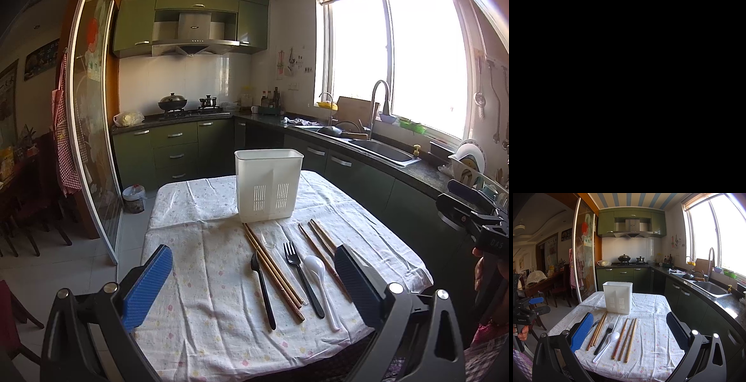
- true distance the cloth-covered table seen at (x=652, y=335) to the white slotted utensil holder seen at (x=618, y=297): 9.4 inches.
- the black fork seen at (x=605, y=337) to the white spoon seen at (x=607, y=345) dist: 1.7 inches.
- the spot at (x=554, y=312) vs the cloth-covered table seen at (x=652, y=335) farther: The spot at (x=554, y=312).
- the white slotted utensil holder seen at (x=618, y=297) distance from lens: 17.1 inches.
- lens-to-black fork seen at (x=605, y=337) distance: 12.1 inches.
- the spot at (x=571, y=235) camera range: 82.1 inches.
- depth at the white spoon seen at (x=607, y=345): 10.7 inches.
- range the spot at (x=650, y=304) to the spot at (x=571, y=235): 123.6 inches.
